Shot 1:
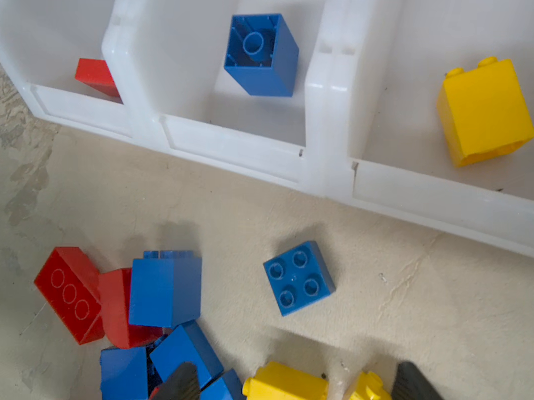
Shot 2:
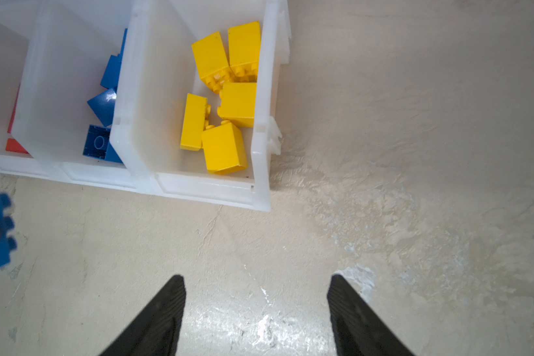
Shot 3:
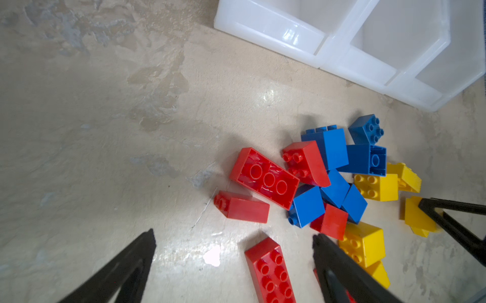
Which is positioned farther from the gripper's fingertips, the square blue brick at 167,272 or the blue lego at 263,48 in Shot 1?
the blue lego
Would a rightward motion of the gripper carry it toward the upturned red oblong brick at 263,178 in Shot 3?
yes
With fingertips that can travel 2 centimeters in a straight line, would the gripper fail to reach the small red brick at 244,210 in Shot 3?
yes
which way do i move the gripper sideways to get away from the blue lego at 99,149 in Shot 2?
right
